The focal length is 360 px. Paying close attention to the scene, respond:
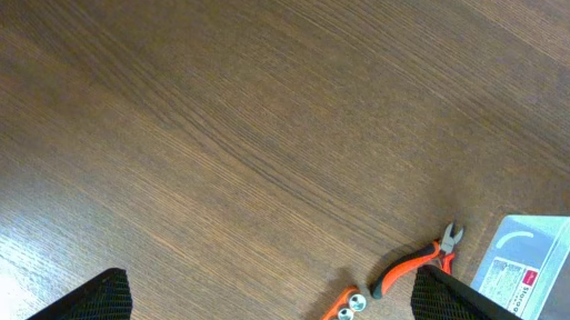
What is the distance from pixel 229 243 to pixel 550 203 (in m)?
0.33

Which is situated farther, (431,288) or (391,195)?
(391,195)

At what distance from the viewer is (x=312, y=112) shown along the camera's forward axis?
372 millimetres

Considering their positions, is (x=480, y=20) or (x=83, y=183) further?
(x=480, y=20)

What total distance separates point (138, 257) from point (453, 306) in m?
0.34

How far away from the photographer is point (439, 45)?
38.5 centimetres

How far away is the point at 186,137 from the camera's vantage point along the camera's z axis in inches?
14.30

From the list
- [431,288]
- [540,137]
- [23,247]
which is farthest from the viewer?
[540,137]

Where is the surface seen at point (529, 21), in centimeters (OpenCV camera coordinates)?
(26.4, -15.0, 39.3)

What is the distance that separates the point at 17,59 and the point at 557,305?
1.989ft

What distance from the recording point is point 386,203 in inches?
14.55

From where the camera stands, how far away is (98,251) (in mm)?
351

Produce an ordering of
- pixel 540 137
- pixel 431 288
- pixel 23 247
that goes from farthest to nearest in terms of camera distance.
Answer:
pixel 540 137 > pixel 23 247 > pixel 431 288

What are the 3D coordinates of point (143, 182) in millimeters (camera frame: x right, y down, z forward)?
(-142, 23, 358)

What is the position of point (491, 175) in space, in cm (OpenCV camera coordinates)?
(21.4, 1.5, 37.8)

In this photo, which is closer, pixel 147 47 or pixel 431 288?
pixel 431 288

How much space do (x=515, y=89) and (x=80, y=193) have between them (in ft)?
1.52

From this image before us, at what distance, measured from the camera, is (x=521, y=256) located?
0.32 meters

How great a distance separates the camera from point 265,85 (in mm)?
371

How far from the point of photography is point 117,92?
0.36m

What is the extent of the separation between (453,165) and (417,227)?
0.247 ft

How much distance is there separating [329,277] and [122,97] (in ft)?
0.91

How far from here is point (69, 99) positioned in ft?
1.18
